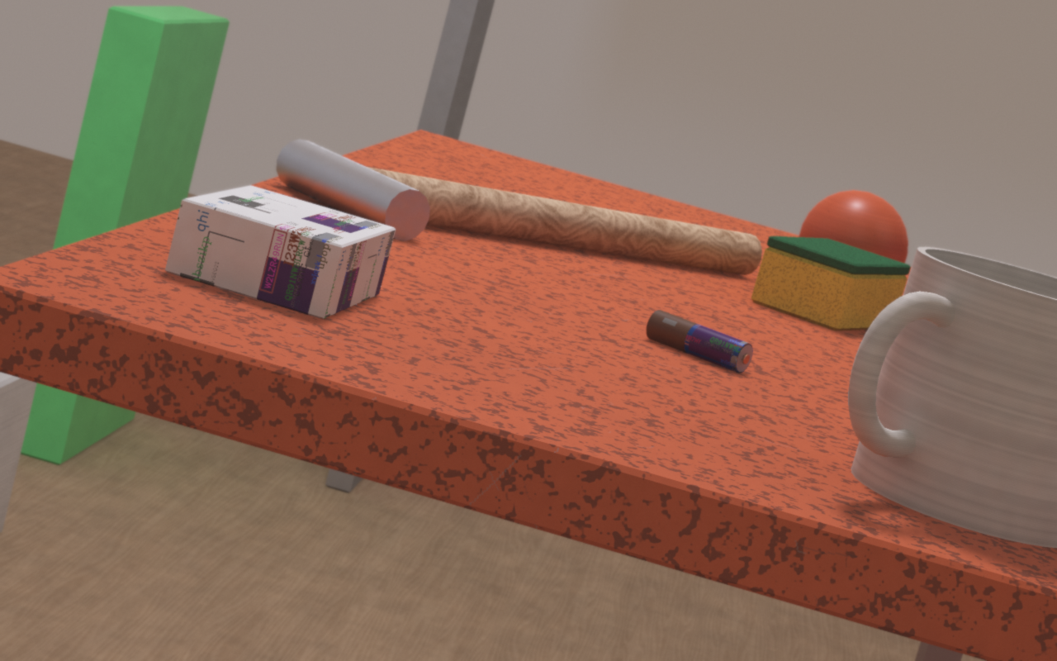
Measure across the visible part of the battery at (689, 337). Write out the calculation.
Actual size ≈ 5.3 cm
Opposite edges: (648, 321), (751, 361)
Apparent size = √((751 - 648)² + (361 - 321)²) = 110 px
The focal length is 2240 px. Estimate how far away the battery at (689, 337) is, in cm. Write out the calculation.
Depth = focal length · actual size / apparent size = 2240 · 5.3 / 110 = 107.9 cm
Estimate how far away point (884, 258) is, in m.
1.286
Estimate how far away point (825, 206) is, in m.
1.349
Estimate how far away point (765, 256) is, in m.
1.240
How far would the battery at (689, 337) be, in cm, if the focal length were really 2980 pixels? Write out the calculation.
Depth = focal length · actual size / apparent size = 2980 · 5.3 / 110 = 143.6 cm
